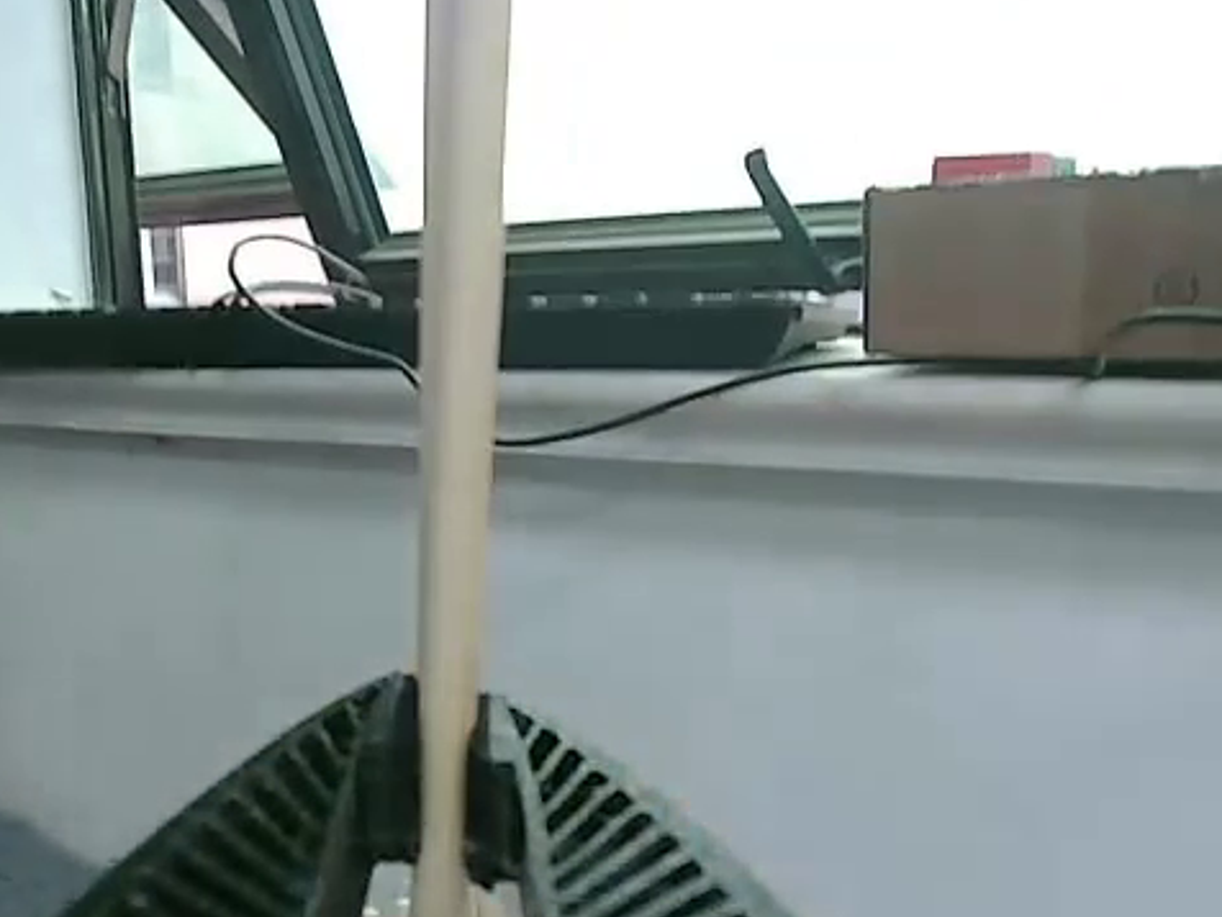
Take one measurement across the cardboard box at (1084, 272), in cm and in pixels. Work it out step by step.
Actual size ≈ 4.8 cm
Edge pixels: (1084, 178), (1084, 360)
Size in pixels = 360 − 178 = 182 px
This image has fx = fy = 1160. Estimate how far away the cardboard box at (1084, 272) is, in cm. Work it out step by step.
Distance from the camera = focal length × actual size / size in pixels = 1160 × 4.8 / 182 = 30.6 cm
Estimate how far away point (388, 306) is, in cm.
43.0
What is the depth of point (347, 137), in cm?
89.0
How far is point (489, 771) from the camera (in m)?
0.118
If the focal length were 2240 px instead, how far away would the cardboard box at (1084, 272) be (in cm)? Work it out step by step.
Distance from the camera = focal length × actual size / size in pixels = 2240 × 4.8 / 182 = 59.1 cm
